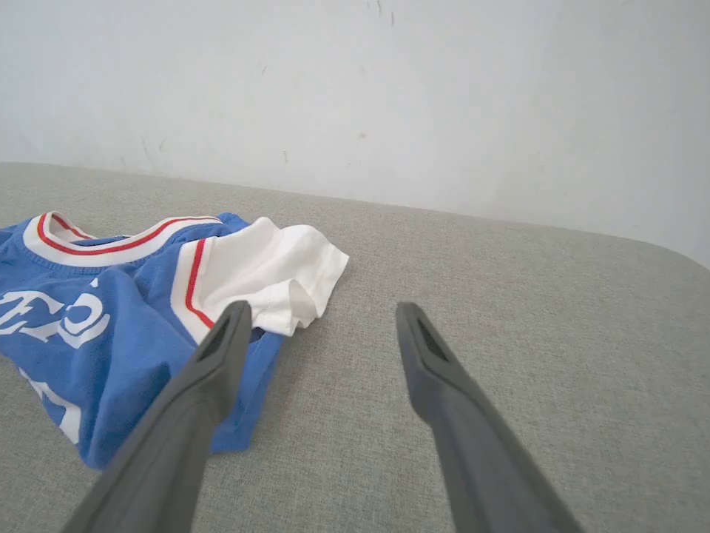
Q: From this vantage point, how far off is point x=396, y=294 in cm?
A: Roughly 29.1 cm.
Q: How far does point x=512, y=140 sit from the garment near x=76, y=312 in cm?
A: About 54.2 cm, straight-line.
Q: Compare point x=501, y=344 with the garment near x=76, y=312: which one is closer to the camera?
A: Should be the garment near x=76, y=312.
